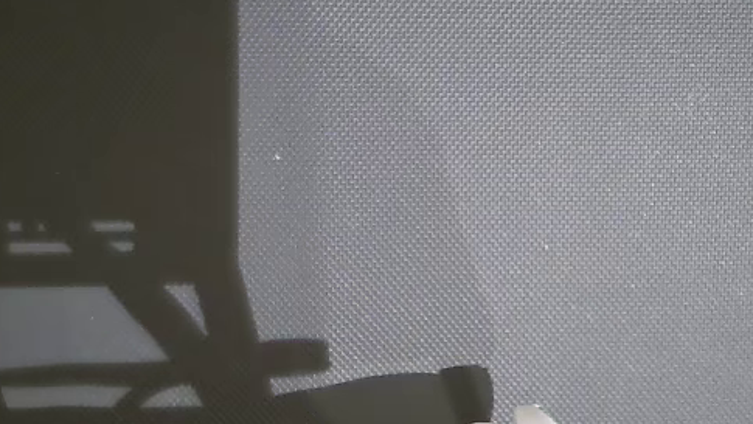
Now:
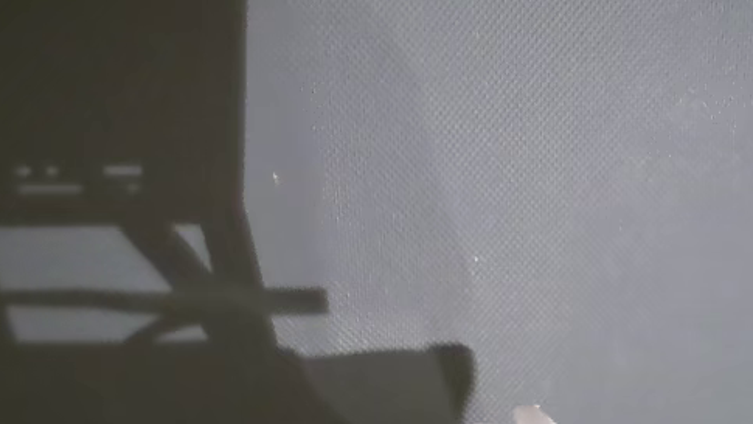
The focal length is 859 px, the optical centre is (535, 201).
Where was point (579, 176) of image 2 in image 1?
[586, 191]
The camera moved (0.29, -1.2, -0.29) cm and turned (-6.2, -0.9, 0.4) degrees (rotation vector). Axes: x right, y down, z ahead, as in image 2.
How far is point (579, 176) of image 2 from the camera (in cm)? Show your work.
In image 1: (586, 191)
Lens distortion: small
Without the rotation = (586, 191) rotated by (6.2, 0.9, -0.4) degrees = (600, 97)
Parallax in y = 97 - 176 = -79 px
Pixels from centre = 97 - 201 = -104 px
Depth = (focal length * move down - pixels from centre * move ahead) / parallax = (859 * (-1.2) - (-104) * (-0.29)) / (-79) = (-1030.8 - 30.16) / (-79) = -1060.96 / (-79) = 13.4 cm
